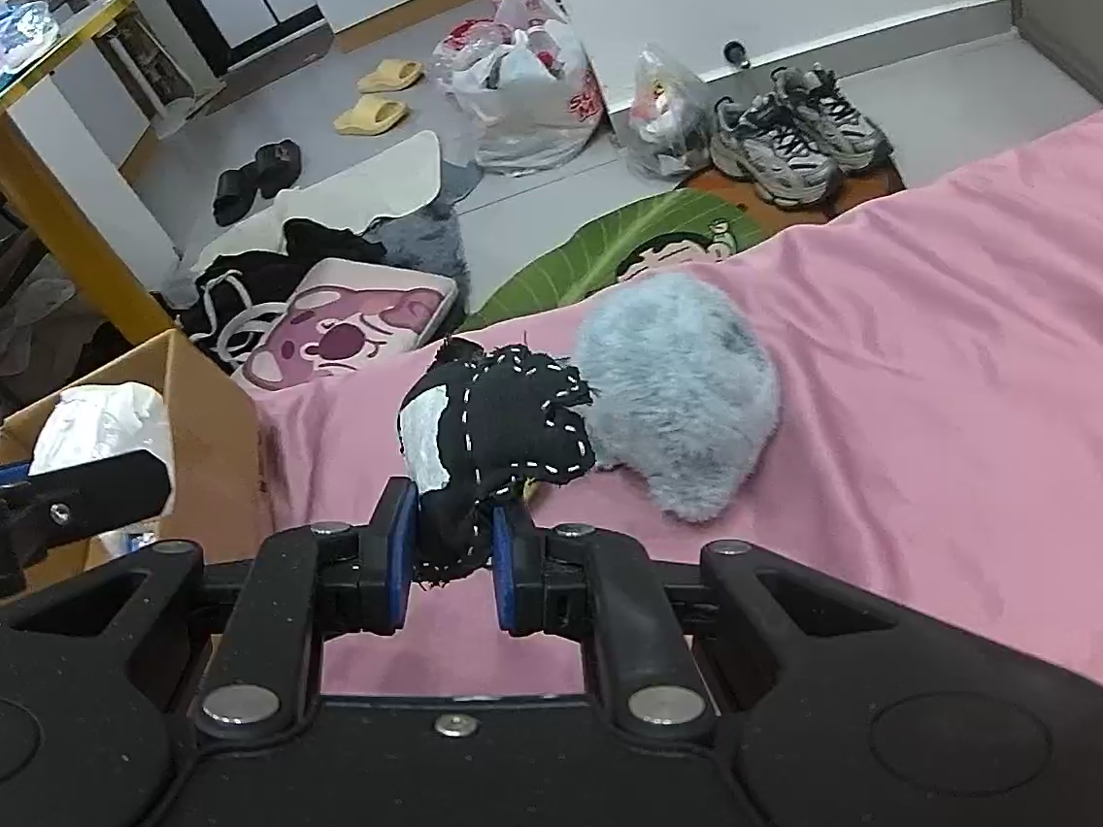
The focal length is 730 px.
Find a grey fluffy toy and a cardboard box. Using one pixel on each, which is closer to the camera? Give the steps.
Grey fluffy toy: pixel (675, 367), depth ≈ 25.6 cm
Cardboard box: pixel (217, 446), depth ≈ 35.3 cm
Depths: 25.6 < 35.3
Closer: grey fluffy toy
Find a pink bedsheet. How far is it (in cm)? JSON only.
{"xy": [993, 345], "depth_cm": 26.1}
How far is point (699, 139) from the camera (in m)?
1.122
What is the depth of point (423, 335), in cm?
110.2
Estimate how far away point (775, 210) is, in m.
1.030
